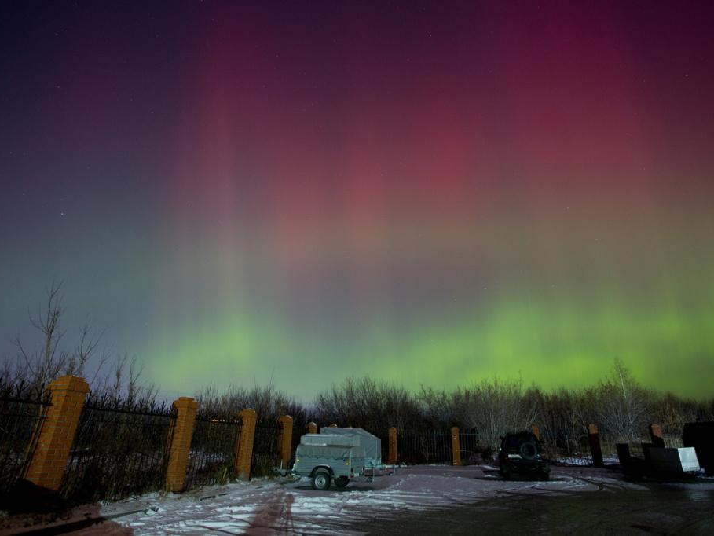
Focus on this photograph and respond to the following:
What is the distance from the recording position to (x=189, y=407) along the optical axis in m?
13.8

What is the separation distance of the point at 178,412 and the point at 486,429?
34.8 metres

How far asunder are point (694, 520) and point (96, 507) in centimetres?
1319

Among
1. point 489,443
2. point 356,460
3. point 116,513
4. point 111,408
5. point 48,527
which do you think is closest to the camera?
point 48,527

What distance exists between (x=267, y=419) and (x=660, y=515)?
16.5 meters

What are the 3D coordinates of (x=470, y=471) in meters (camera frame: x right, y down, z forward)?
(6.51, 11.72, 23.99)

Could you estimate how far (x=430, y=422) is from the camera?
42938 millimetres

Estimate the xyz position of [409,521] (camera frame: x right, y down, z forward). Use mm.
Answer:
(1167, 5603, 9241)

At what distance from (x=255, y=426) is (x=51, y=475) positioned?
9525mm

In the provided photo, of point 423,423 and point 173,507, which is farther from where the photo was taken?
point 423,423

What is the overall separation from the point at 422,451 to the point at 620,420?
95.8ft

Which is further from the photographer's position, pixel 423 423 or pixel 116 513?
pixel 423 423

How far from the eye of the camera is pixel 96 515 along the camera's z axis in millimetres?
8959

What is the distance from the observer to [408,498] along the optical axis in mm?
12796

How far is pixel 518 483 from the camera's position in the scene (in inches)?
668

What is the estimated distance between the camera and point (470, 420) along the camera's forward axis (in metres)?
45.5

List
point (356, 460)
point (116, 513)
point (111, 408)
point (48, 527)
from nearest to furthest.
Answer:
1. point (48, 527)
2. point (116, 513)
3. point (111, 408)
4. point (356, 460)

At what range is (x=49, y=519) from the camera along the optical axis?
8.17 metres

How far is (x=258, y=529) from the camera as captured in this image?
323 inches

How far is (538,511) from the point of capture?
10.4m

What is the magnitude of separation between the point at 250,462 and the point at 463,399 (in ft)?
132

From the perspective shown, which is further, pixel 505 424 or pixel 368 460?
pixel 505 424

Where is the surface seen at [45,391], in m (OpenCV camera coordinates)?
(-6.92, 2.79, 9.60)
